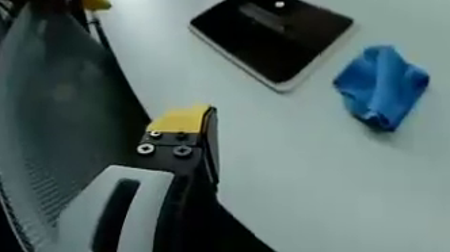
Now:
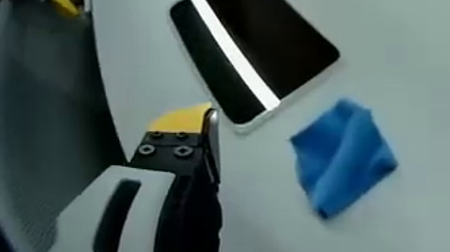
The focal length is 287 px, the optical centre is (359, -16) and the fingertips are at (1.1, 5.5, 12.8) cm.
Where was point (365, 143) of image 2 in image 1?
[397, 67]
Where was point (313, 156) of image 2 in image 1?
[358, 89]
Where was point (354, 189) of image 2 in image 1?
[402, 100]
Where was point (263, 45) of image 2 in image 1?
[285, 28]
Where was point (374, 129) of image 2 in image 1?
[399, 57]
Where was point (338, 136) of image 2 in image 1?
[373, 71]
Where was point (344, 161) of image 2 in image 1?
[387, 80]
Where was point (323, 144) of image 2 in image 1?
[362, 80]
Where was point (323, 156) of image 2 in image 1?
[366, 87]
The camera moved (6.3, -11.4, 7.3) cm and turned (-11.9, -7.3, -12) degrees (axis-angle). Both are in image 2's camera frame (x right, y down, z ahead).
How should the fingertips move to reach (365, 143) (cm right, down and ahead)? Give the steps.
Same point in image 1: (397, 67)
Lens distortion: too large to triangulate
Depth: about 24.2 cm
Right of the camera: about 0.6 cm
Down from the camera: about 15.1 cm
Offset = (right, down, depth) - fingertips = (0.6, 15.1, 24.2) - (1.1, 5.5, 12.8) = (-0.5, 9.6, 11.4) cm
Would the fingertips close on that exact spot? no
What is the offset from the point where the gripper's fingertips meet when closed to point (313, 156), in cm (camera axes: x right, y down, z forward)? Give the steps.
Same point in image 1: (358, 89)
Lens distortion: too large to triangulate
Depth: about 23.7 cm
Right of the camera: about -4.4 cm
Down from the camera: about 16.6 cm
Offset = (right, down, depth) - fingertips = (-4.4, 16.6, 23.7) - (1.1, 5.5, 12.8) = (-5.5, 11.1, 10.9) cm
Would the fingertips close on that exact spot? no
